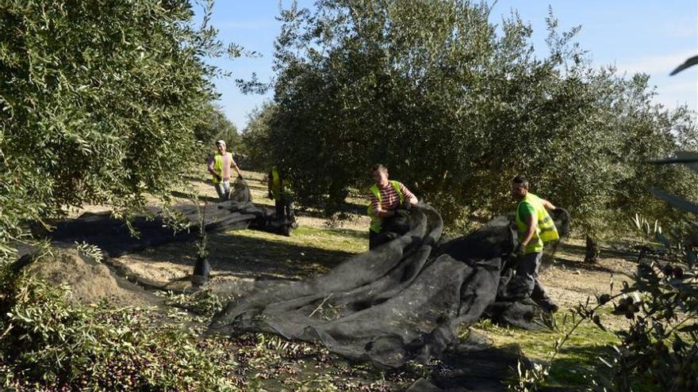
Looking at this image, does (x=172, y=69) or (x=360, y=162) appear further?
(x=360, y=162)

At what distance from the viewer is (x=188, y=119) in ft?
22.6

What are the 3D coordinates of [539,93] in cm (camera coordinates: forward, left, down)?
(1228, -319, -171)

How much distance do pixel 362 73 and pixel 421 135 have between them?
4.86 feet

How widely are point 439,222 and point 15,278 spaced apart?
237 inches

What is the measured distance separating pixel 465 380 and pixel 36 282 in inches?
142

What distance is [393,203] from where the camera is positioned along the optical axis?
34.0ft

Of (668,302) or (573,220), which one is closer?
(668,302)

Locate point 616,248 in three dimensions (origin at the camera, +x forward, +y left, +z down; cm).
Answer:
(325, -118, 23)

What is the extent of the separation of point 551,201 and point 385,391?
801cm

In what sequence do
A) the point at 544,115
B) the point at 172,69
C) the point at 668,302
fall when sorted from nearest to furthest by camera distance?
the point at 668,302 < the point at 172,69 < the point at 544,115

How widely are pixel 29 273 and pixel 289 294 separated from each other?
9.52 ft

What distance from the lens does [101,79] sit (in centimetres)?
551

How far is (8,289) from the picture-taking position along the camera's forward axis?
574 cm

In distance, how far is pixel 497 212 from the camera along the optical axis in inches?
522

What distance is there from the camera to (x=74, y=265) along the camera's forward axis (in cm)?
732

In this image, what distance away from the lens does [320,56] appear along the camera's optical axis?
12648mm

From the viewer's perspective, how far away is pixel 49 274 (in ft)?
23.3

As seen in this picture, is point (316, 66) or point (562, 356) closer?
point (562, 356)

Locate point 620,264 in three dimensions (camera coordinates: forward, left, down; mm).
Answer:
(19359, -7159, 1798)

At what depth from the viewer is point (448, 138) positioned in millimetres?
11539

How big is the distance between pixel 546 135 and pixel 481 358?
6.03 metres

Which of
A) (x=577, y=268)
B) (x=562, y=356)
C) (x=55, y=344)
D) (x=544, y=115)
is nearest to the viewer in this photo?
(x=55, y=344)
